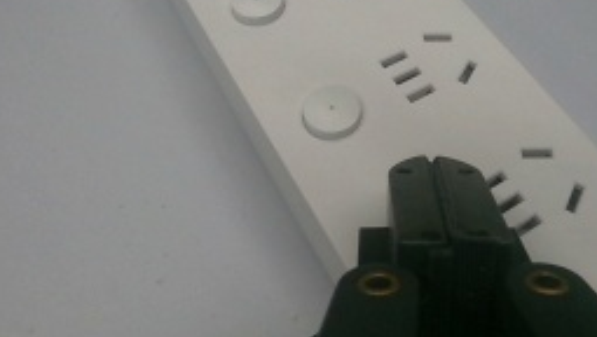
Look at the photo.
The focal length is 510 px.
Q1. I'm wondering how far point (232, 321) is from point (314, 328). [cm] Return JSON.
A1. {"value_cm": 2.1}

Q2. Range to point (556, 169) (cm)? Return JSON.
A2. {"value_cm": 11.1}

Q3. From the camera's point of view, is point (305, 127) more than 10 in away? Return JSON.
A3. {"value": false}

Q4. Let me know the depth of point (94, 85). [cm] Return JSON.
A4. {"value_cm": 17.6}

